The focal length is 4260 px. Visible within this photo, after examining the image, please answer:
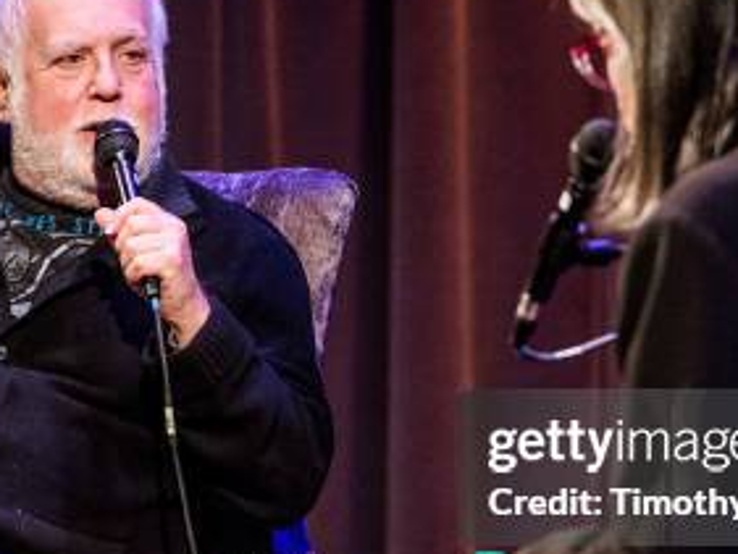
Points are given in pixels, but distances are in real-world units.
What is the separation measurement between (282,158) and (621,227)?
3911 millimetres

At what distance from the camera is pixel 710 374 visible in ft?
10.7

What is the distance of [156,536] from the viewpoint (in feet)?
18.7

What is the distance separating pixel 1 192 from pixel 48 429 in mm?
667

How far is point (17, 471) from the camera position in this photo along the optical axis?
567cm

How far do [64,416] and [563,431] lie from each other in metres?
1.42

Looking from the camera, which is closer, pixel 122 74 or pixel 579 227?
pixel 579 227

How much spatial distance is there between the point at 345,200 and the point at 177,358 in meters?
0.95

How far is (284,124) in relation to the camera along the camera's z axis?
7.64 meters

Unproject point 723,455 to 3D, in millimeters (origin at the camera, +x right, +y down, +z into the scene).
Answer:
(272, 137, 3271)

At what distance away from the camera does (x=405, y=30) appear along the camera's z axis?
7.49 meters

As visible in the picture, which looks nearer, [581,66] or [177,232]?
[581,66]

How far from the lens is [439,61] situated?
24.3 ft

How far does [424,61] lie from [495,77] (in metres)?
0.17

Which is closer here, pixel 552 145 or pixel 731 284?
pixel 731 284

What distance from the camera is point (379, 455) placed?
25.0 feet

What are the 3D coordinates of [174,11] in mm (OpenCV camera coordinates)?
(-350, -477, 7664)

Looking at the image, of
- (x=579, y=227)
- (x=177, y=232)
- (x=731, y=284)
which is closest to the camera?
(x=731, y=284)

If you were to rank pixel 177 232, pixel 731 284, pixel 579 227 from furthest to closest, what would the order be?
1. pixel 177 232
2. pixel 579 227
3. pixel 731 284

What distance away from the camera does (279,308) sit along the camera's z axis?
5.85 m

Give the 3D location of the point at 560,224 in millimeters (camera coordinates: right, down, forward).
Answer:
(174, -48, 3870)

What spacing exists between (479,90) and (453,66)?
3.3 inches

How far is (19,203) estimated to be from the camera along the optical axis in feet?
20.5
